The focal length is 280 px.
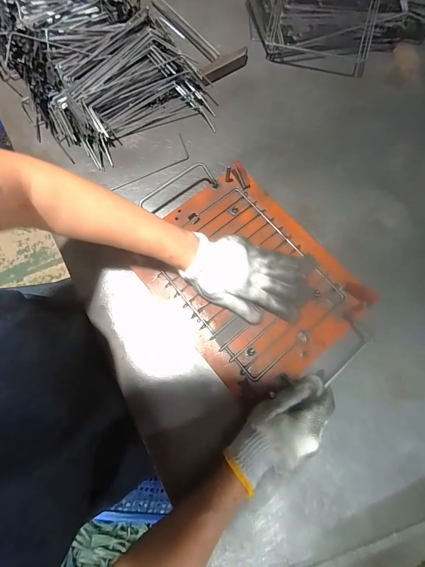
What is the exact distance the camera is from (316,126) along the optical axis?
0.51m

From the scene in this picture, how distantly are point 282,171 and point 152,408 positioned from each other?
0.44 metres

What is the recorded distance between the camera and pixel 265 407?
1.070 ft

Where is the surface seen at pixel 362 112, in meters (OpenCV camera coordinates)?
(0.279, -0.317, 0.517)

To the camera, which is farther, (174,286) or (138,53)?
(138,53)

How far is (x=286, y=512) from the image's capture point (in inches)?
13.48

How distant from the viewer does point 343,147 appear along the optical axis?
49.6 cm

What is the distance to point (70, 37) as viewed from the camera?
0.50 metres

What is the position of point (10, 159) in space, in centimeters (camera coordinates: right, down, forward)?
(-19.1, -11.7, 26.4)

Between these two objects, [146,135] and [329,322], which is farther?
[146,135]

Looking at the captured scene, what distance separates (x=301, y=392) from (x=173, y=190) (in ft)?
1.18

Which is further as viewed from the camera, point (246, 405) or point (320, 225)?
point (320, 225)

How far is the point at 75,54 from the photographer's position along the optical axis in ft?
1.59

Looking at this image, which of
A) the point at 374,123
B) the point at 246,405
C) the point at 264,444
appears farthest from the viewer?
the point at 374,123

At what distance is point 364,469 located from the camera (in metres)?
0.36

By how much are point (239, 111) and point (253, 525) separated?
2.116ft

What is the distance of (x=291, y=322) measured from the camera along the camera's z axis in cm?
39.6

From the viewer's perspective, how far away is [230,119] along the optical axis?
520 mm

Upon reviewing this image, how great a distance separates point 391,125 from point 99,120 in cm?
52.3

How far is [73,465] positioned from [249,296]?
262 millimetres

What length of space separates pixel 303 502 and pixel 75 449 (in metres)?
0.28

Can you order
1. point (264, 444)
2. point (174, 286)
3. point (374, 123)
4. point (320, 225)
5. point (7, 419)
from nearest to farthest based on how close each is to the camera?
point (7, 419)
point (264, 444)
point (174, 286)
point (320, 225)
point (374, 123)

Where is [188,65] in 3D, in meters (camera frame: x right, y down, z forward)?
(-0.042, -0.386, 0.491)
